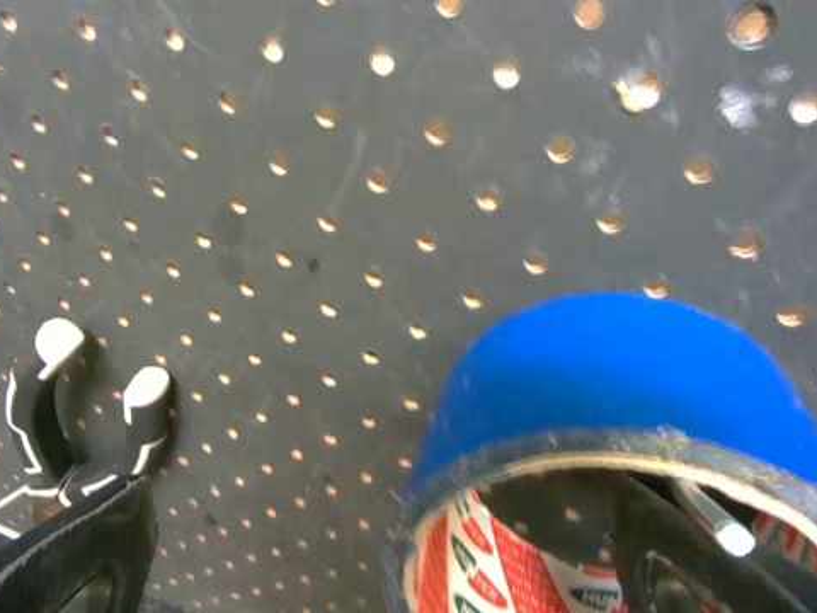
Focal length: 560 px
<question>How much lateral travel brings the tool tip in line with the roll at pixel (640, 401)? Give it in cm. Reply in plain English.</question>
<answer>Relative to the jaws, the side-to-side position of the roll at pixel (640, 401) is 4.6 cm to the right.</answer>
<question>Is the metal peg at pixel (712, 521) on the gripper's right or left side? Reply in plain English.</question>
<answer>Relative to my fingers, the metal peg at pixel (712, 521) is on my right.</answer>
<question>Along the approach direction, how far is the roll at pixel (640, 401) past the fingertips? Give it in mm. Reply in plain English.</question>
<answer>Along the tool axis, the roll at pixel (640, 401) sits beyond the tool tip by 8 mm.</answer>
